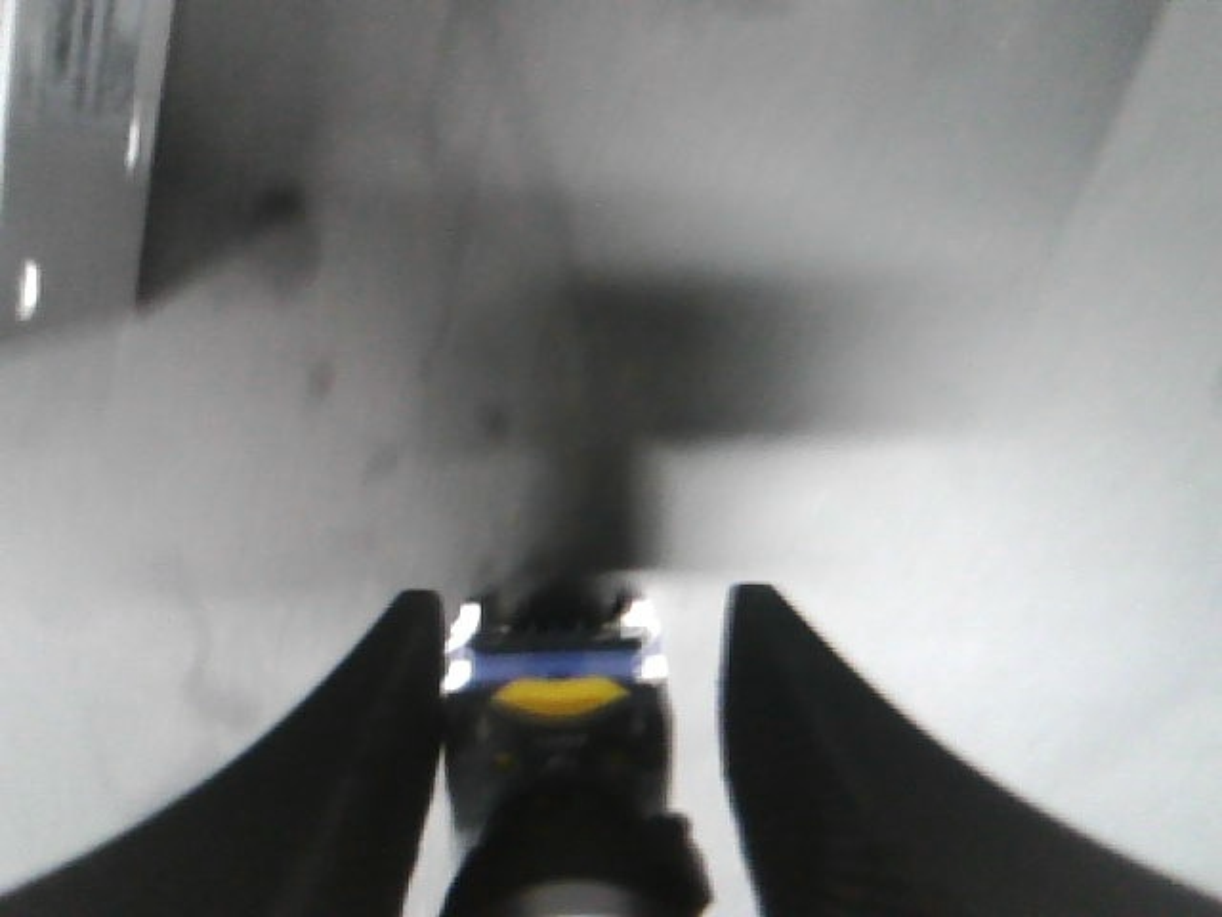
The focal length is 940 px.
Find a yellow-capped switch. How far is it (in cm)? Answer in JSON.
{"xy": [554, 698], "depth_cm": 11.6}
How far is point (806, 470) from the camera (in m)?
0.151
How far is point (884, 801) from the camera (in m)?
0.074
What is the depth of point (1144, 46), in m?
0.142
